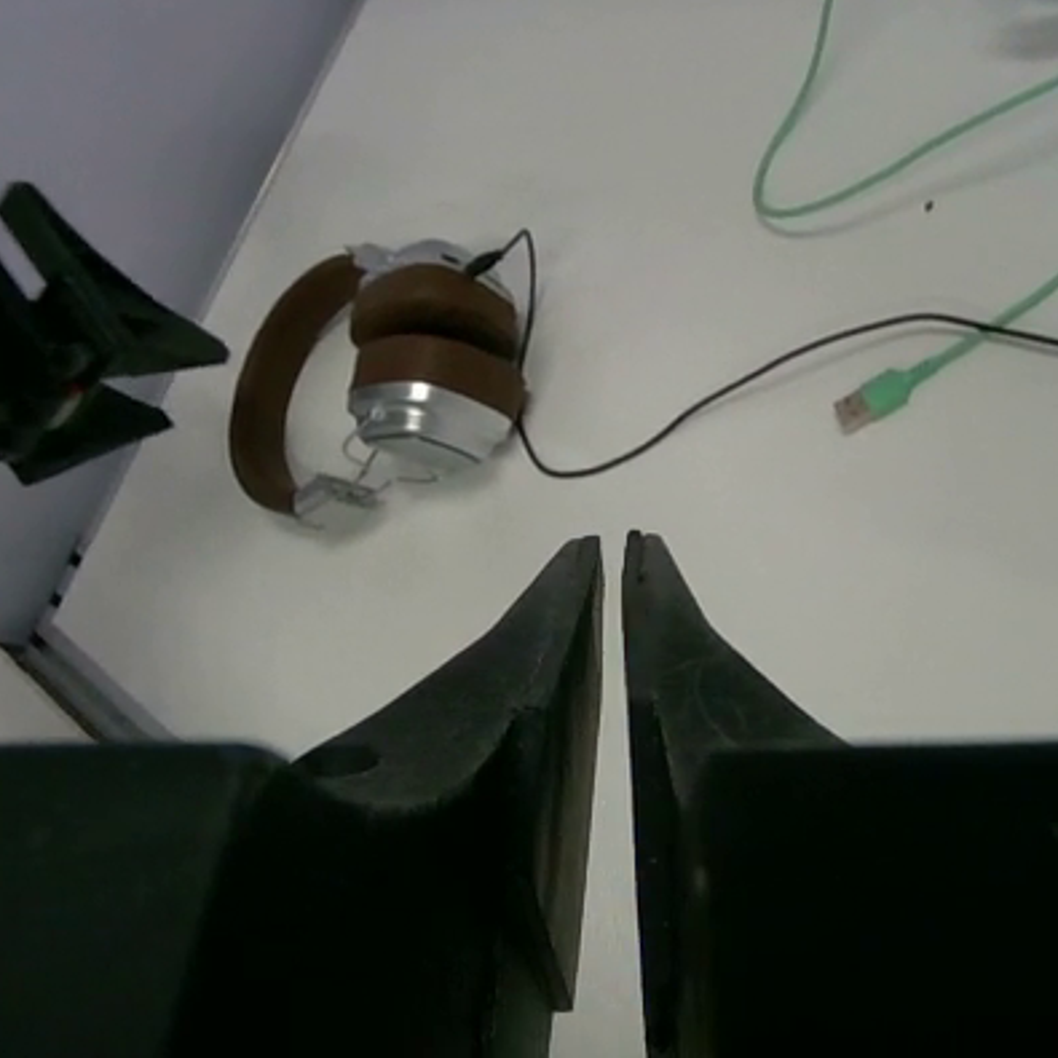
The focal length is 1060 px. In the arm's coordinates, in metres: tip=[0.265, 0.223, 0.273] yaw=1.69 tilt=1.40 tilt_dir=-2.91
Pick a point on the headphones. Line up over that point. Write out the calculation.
Headphones: pixel (435, 322)
Where the gripper would land: (1054, 794)
Error right in the image ≈ -0.222 m
Error up in the image ≈ 0.219 m
Image right, in the arm's axes = (cos(yaw), sin(yaw)) = (cos(1.69), sin(1.69)) = (-0.119, 0.993)
Image up, in the arm's axes = (-sin(yaw), cos(yaw)) = (-0.993, -0.119)
Move = error right × image right + error up × image up = -0.222 × (-0.119, 0.993) + 0.219 × (-0.993, -0.119) = (-0.191, -0.247) m
Goal = tip + move = (0.265, 0.223) + (-0.191, -0.247) = (0.074, -0.024) m
Distance to move = √((-0.191)² + (-0.247)²) = 0.312 m
Lined up before the move (within 0.02 m)? 0.312 ≥ 0.02, so no
